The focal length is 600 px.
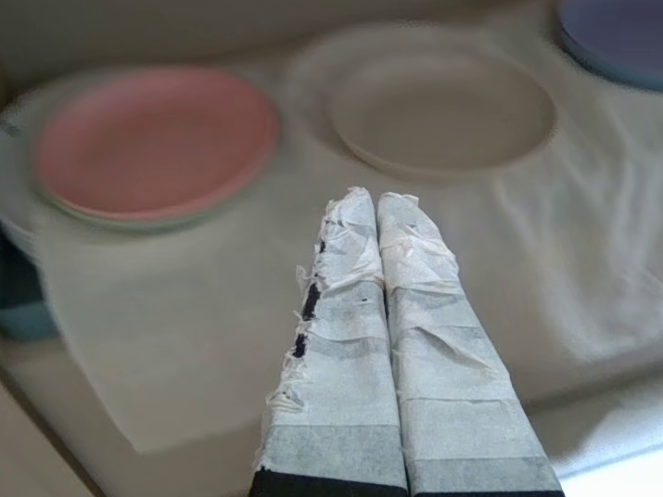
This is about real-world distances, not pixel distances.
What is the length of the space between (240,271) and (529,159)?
262 mm

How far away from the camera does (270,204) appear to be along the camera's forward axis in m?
0.491

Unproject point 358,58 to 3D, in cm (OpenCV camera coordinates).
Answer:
(2.7, -19.1, 61.0)

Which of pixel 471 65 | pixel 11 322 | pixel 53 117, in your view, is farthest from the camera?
pixel 471 65

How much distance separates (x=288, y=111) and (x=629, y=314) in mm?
400

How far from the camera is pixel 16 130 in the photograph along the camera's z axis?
1.779ft

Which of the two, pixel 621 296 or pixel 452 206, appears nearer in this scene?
pixel 452 206

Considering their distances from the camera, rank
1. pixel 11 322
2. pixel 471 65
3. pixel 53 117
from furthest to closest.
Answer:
pixel 471 65
pixel 53 117
pixel 11 322

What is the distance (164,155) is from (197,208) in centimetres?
8.9

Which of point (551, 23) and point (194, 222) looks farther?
point (551, 23)

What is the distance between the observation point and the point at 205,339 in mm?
496

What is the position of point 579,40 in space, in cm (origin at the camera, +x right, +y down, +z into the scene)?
(24.7, -20.8, 60.3)

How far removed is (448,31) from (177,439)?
493mm

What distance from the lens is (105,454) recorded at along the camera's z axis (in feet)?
1.934

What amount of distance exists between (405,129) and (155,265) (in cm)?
24.9

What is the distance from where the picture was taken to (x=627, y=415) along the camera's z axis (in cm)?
83.6

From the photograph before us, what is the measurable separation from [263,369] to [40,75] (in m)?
0.418

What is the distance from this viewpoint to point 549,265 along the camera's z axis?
555 millimetres

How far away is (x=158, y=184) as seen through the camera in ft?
1.624

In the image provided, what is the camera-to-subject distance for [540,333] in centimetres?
60.1

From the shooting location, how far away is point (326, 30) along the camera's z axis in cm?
70.0

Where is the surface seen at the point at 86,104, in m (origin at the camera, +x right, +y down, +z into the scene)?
(-0.219, -0.129, 0.538)

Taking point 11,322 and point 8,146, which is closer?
point 11,322
